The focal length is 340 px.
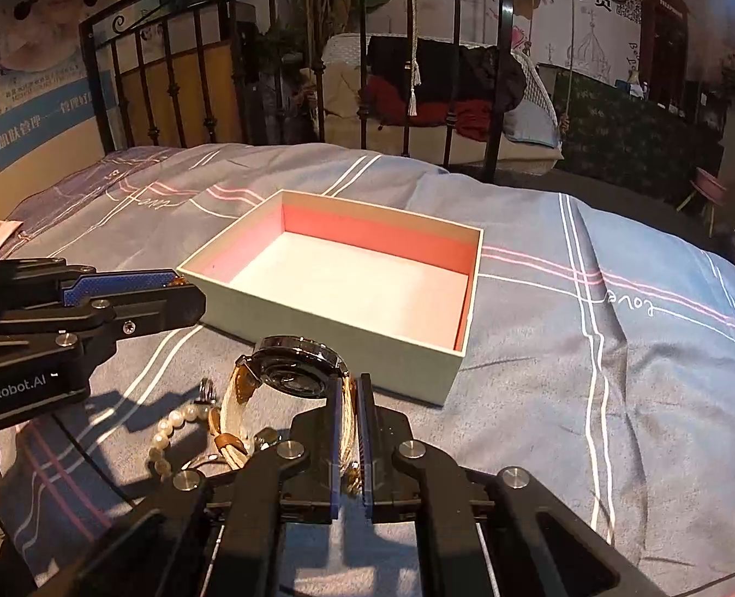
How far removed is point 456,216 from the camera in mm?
375

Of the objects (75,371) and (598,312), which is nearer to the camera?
(75,371)

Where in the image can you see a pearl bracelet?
(168,428)

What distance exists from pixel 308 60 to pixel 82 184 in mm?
1729

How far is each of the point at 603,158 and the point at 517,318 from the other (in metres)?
2.42

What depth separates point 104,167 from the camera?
58.1 cm

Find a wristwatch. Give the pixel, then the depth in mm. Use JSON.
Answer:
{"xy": [301, 368], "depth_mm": 128}

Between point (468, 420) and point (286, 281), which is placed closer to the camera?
point (468, 420)

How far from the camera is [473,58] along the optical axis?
1.25 meters

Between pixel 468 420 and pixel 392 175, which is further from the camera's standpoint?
pixel 392 175

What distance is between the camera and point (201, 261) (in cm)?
23.3

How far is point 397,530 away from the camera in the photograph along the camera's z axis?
13.3cm

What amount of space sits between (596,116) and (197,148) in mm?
2375

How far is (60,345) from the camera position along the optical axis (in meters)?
0.06

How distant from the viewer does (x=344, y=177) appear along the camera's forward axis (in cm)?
43.2

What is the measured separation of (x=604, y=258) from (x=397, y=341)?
305 millimetres

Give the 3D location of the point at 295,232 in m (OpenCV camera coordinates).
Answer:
(-0.075, -0.069, 0.341)

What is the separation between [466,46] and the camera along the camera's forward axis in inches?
50.96

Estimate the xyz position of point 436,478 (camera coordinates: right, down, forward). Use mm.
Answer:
(17, 42, 69)
